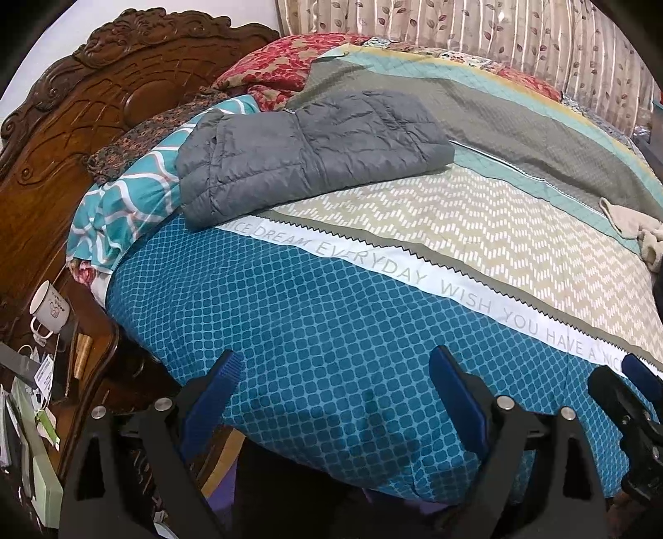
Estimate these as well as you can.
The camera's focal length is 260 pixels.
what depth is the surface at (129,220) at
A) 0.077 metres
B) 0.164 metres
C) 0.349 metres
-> C
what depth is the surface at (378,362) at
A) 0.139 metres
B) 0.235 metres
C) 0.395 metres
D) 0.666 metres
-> B
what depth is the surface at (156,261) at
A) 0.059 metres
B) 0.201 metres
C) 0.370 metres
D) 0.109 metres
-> C
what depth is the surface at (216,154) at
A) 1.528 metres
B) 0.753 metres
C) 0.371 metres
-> C
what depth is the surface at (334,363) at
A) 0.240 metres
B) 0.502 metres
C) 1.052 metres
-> A
